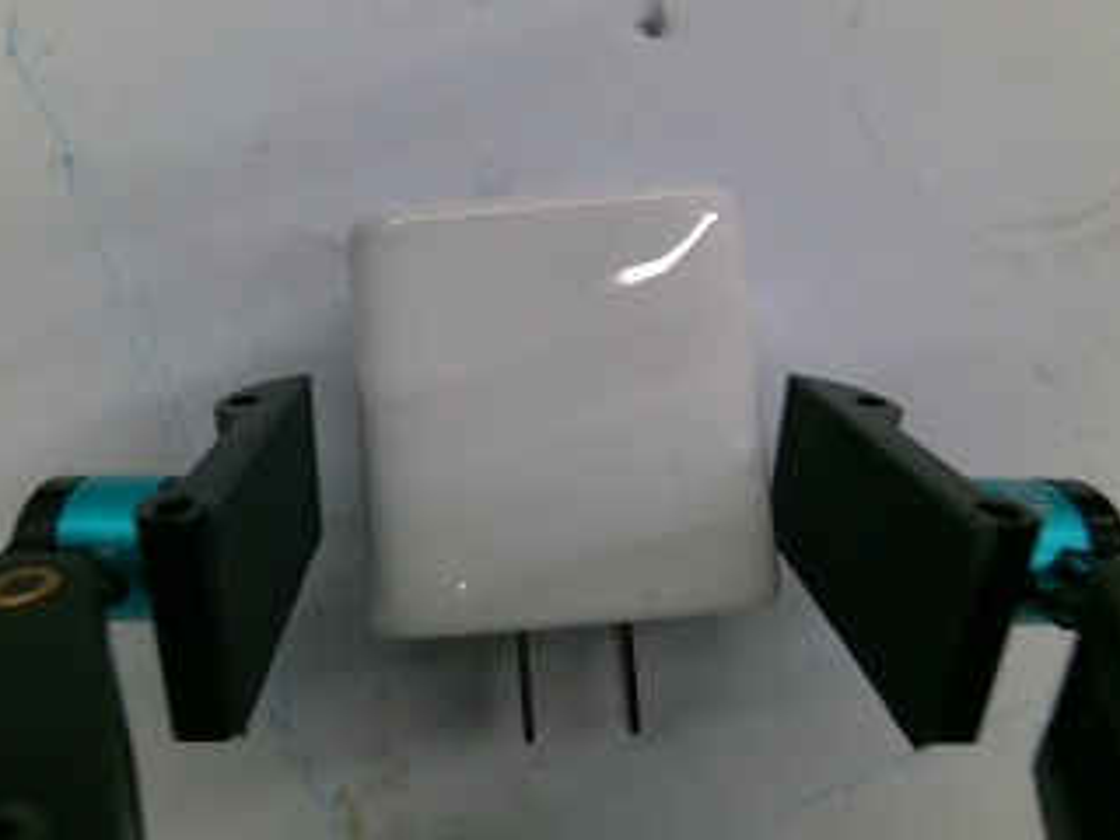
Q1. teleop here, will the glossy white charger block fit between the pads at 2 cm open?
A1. No.

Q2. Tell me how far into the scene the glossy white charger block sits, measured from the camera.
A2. 8.6 cm.

